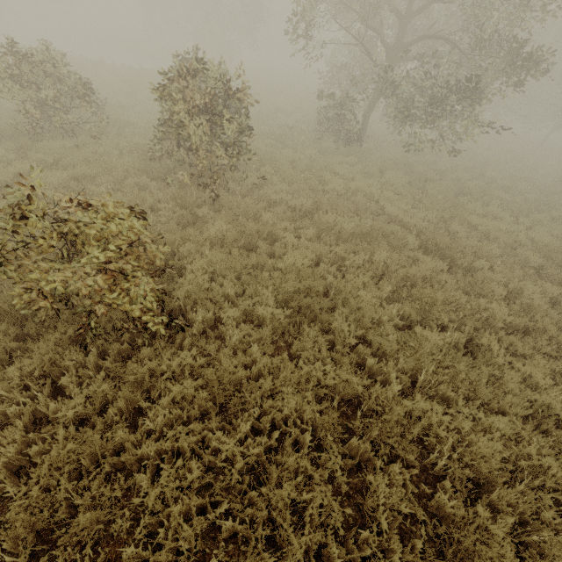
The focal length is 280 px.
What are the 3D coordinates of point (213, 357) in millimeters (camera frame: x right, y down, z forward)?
(-1029, 1177, 4305)

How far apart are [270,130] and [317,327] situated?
1303 centimetres

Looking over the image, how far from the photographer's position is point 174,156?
26.0ft

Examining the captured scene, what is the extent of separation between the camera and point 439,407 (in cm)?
356

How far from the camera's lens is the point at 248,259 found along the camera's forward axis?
579 cm

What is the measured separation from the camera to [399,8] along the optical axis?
651 inches

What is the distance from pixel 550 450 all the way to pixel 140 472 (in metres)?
5.12

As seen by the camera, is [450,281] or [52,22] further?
[52,22]

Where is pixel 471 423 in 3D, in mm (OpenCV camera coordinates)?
(2420, 1808, 3561)

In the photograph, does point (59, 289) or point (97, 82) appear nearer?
point (59, 289)

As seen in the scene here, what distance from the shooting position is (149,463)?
293 cm

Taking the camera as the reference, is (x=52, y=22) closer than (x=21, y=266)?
No

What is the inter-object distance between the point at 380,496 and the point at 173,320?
3081mm

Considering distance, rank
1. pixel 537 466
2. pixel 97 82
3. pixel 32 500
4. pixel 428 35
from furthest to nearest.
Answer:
pixel 97 82
pixel 428 35
pixel 537 466
pixel 32 500

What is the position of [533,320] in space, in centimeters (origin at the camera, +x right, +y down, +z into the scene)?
(505, 80, 562)

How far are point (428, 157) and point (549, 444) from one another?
14748mm

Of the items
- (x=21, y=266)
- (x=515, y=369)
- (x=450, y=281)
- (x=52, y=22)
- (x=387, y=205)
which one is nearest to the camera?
(x=21, y=266)

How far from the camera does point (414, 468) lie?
11.8 ft

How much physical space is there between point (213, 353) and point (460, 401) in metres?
3.61

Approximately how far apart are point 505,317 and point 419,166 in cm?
976

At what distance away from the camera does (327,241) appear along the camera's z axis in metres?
6.86

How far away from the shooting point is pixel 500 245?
815 cm
